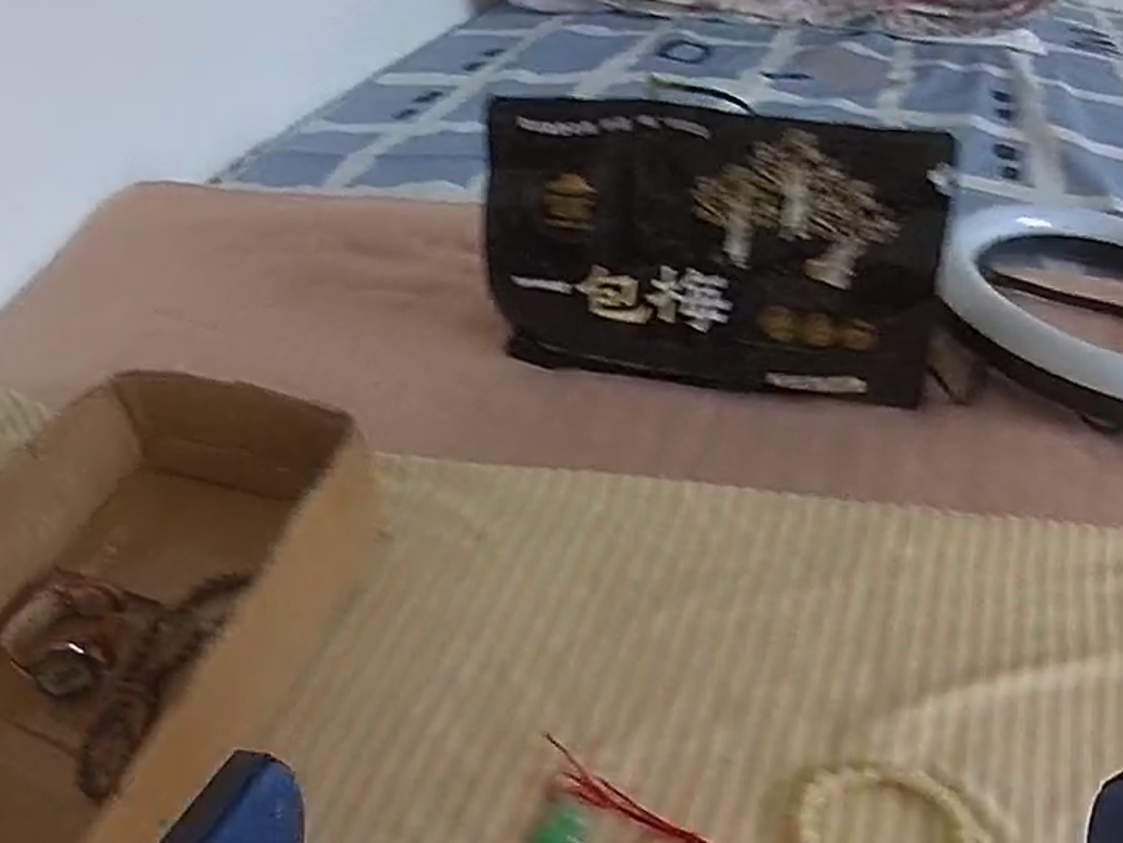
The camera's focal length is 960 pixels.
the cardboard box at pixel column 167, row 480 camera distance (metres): 0.436
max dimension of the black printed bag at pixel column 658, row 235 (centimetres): 23.0
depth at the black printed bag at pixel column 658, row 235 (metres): 0.464
